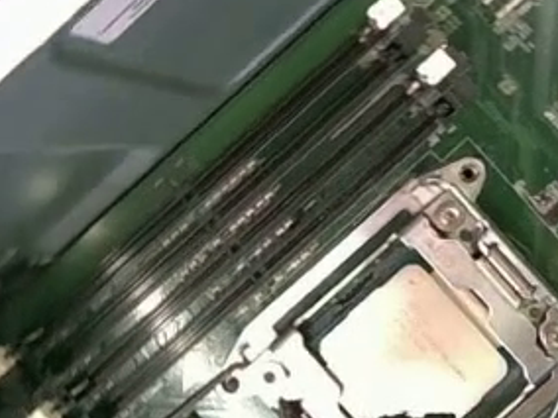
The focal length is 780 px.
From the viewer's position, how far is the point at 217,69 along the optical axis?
19.9 cm

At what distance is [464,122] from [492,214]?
0.028m

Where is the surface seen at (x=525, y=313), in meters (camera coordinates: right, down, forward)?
(0.071, 0.030, 0.222)

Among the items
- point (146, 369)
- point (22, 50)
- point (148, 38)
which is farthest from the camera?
point (146, 369)

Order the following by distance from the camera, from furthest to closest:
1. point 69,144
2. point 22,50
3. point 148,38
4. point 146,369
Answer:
point 146,369 → point 69,144 → point 148,38 → point 22,50

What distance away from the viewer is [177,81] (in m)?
0.182

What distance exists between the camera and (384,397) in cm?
22.6

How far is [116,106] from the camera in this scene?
0.165 metres

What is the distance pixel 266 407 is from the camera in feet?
0.779

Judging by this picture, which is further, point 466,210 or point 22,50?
point 466,210

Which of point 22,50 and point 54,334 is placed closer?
point 22,50

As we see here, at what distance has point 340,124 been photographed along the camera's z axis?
225 millimetres

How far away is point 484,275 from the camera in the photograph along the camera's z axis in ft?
0.720

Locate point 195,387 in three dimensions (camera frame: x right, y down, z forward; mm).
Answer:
(-24, 53, 241)

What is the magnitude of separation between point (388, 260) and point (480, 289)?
27mm

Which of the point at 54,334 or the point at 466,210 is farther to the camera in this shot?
the point at 54,334

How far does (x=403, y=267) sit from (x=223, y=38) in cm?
8.5

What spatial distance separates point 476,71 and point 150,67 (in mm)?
105

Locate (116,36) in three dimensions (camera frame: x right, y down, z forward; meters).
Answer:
(-0.027, -0.029, 0.130)

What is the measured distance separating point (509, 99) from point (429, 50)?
0.091 ft

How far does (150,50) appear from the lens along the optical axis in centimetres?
14.9

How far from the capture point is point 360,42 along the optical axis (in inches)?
8.70
